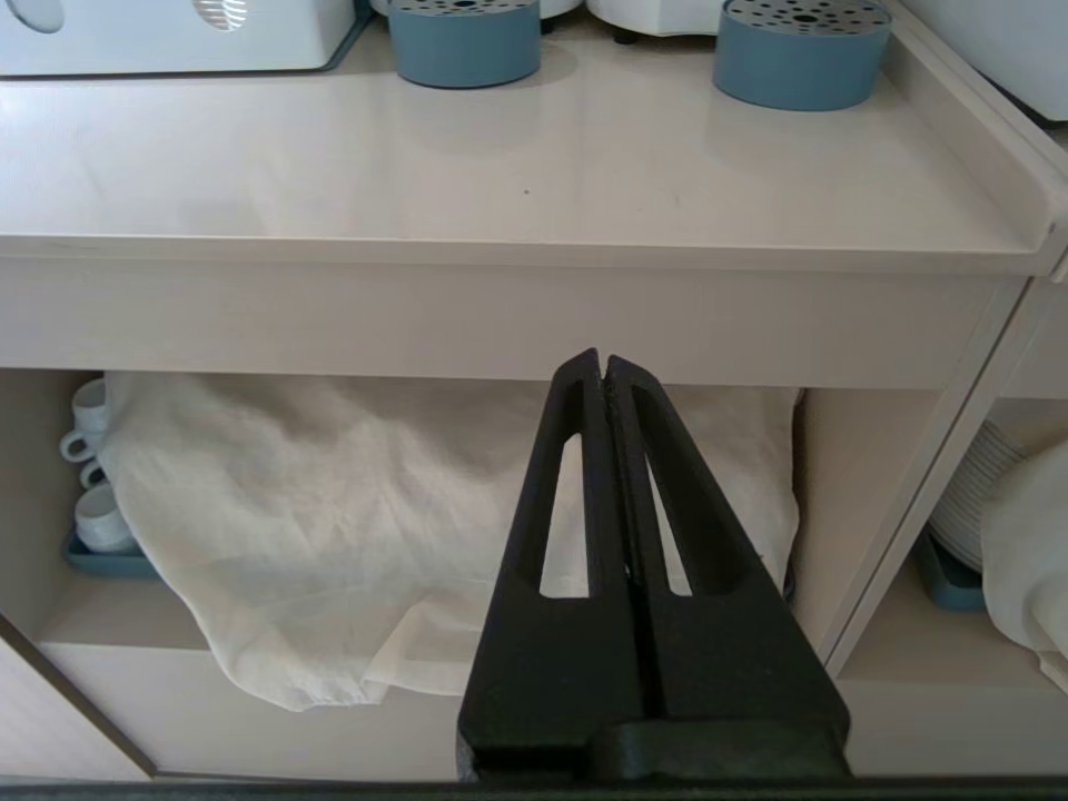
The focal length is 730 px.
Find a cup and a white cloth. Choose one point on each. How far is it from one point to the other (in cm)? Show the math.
Cup: pixel (101, 526), depth ≈ 77.9 cm
White cloth: pixel (319, 491), depth ≈ 71.0 cm
Difference in the image plane ≈ 26.0 cm
Depth difference = 77.9 - 71.0 = 6.9 cm
Total distance = √(difference in the image plane² + depth difference²) = √(26.0² + 6.9²) = 26.9 cm
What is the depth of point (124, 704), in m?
0.857
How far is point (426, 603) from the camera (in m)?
0.752
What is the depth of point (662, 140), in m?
0.480
